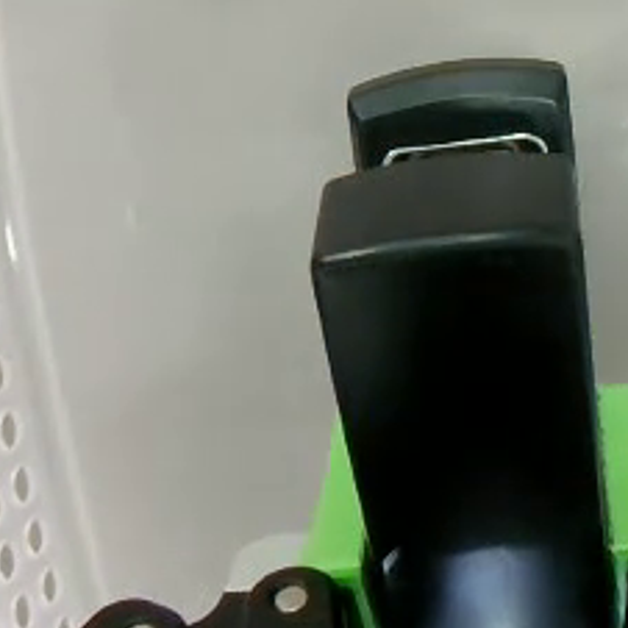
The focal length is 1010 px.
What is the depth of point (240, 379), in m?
0.194
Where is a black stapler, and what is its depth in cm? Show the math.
Location: (459, 440)
Edge pixels: (348, 449), (597, 424)
Apparent size = √((597 - 348)² + (449 - 424)²) = 250 px
Actual size ≈ 2.6 cm
Distance from the camera = focal length × actual size / apparent size = 1010 × 2.6 / 250 = 10.5 cm
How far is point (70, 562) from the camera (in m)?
0.196
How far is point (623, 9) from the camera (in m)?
0.178
